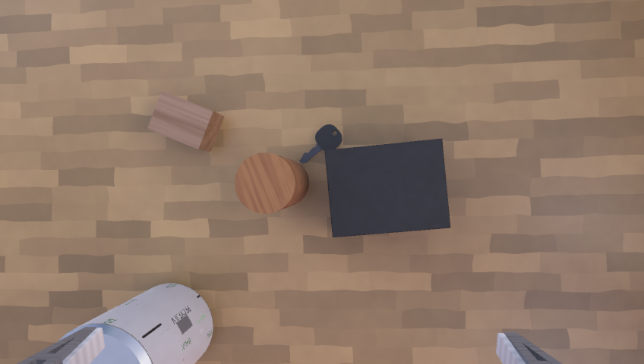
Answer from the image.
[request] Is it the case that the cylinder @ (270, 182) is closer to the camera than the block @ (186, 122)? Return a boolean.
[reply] true
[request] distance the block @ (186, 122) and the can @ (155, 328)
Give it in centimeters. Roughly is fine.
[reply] 16
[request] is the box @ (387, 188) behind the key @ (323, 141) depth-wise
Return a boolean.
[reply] false
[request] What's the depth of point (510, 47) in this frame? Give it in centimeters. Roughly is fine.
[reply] 34
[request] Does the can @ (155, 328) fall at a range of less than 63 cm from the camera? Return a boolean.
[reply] true
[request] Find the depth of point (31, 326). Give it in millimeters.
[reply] 371
